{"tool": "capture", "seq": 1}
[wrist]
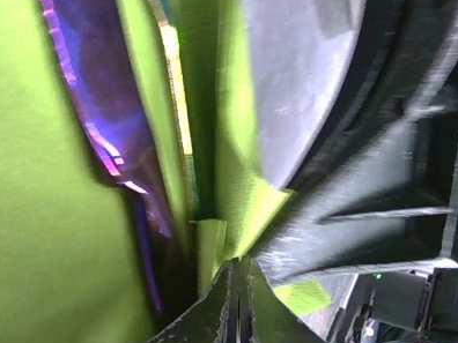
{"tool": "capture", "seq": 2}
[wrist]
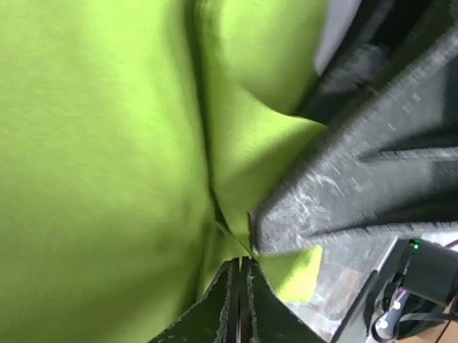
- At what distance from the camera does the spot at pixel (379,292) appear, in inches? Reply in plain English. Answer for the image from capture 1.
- About 19.3 inches from the camera.
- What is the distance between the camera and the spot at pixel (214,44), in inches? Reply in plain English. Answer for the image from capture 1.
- Maybe 5.0 inches.
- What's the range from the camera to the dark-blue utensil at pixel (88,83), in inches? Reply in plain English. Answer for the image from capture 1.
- Estimated at 4.0 inches.
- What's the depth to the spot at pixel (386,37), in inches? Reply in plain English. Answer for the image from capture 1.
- Roughly 6.3 inches from the viewpoint.
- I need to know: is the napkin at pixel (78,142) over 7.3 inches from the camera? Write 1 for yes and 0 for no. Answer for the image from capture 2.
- 0
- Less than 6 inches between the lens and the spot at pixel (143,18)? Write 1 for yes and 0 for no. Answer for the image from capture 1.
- 1
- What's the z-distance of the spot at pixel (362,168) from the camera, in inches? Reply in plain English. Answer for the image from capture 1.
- That's 6.3 inches.
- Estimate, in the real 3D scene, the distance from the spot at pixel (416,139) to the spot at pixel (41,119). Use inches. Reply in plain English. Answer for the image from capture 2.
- It comes to 3.7 inches.
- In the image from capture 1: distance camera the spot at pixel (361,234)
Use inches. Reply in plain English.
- Maybe 6.8 inches.
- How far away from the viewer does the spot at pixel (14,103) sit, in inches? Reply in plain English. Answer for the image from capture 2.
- The spot at pixel (14,103) sits about 3.4 inches away.
